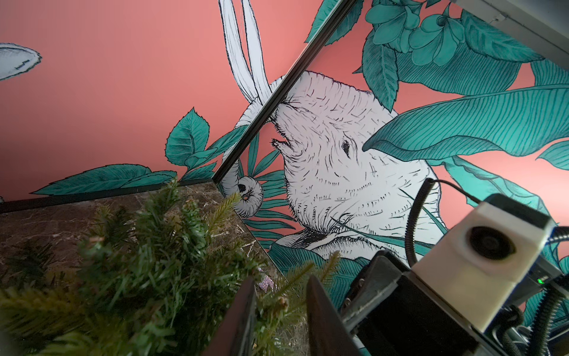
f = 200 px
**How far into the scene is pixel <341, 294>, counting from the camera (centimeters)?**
72 cm

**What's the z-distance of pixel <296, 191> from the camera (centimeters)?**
78 cm

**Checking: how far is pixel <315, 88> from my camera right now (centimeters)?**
73 cm

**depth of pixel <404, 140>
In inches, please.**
24 in

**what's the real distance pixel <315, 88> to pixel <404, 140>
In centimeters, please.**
34 cm

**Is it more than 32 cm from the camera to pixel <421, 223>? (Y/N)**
Y

